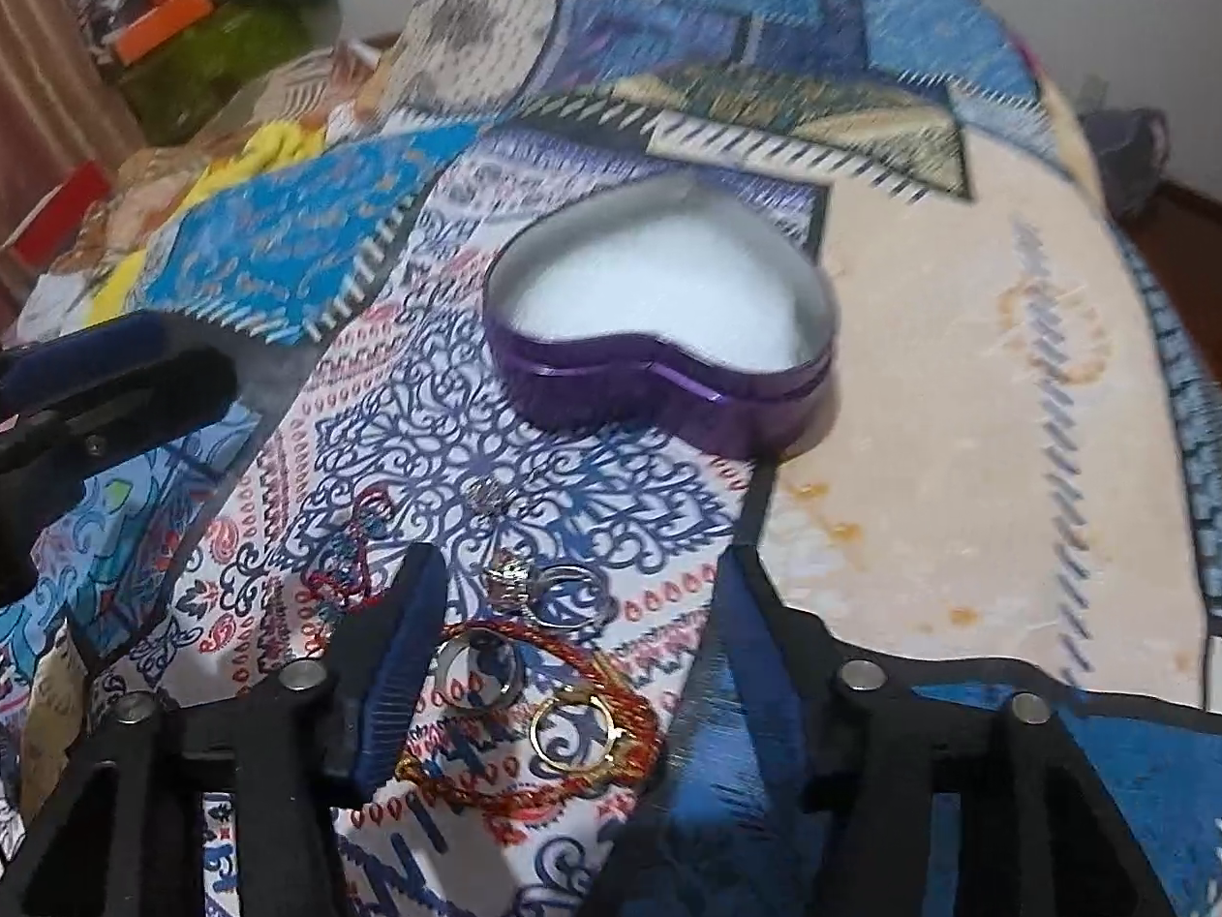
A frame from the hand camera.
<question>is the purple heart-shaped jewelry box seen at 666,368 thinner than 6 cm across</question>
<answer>nope</answer>
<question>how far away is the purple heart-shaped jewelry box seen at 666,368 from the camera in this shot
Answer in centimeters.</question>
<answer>The depth is 15.2 cm.</answer>
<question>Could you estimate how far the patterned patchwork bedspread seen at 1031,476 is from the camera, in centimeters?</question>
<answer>Somewhere near 14.6 cm.</answer>
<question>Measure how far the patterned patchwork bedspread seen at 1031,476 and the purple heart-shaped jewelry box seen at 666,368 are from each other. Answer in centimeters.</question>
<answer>Somewhere around 12.3 cm.</answer>
